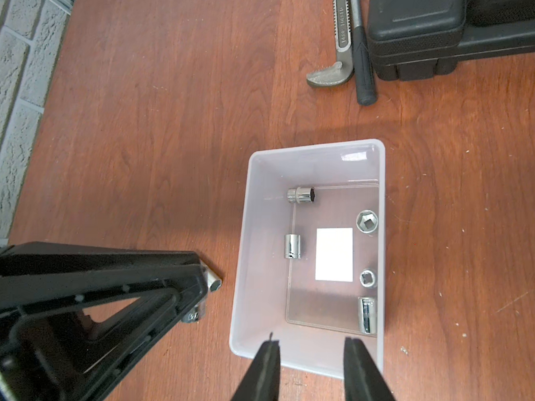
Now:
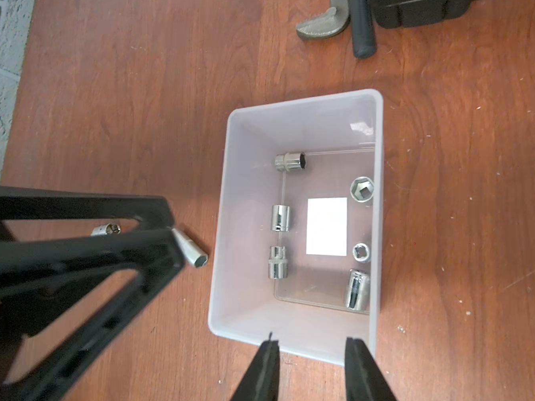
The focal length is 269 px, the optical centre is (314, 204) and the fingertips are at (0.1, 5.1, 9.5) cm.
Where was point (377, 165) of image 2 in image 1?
[381, 200]
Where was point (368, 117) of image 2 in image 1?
[372, 160]
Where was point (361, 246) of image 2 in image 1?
[367, 273]
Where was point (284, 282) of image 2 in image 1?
[295, 306]
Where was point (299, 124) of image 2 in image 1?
[310, 163]
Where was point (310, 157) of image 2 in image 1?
[319, 191]
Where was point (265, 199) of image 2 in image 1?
[277, 228]
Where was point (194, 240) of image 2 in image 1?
[208, 265]
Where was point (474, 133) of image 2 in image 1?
[464, 173]
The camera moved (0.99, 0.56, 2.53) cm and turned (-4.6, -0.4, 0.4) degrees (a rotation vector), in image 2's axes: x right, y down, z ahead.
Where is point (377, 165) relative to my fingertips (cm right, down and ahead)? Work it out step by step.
Same point in image 1: (381, 200)
Lens distortion: small, but non-square pixels can throw off triangulation
Depth by eye ≈ 15.1 cm
Right of the camera = (x - centre x) × depth / focal length = (377 - 314) × 15.1 / 269 = 3.5 cm
Down from the camera = (y - centre y) × depth / focal length = (165 - 204) × 15.1 / 269 = -2.2 cm
From the fingertips = (right, down, depth) - fingertips = (3.5, -2.2, 15.1) - (0.1, 5.1, 9.5) = (3.4, -7.3, 5.6) cm
Between the fingers? no
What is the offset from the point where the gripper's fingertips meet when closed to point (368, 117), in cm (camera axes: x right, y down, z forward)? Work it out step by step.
Same point in image 1: (372, 160)
Lens distortion: small, but non-square pixels can throw off triangulation
Depth by eye ≈ 18.0 cm
Right of the camera ≈ 3.6 cm
Down from the camera ≈ -5.4 cm
From the fingertips = (right, down, depth) - fingertips = (3.6, -5.4, 18.0) - (0.1, 5.1, 9.5) = (3.5, -10.5, 8.5) cm
Between the fingers? no
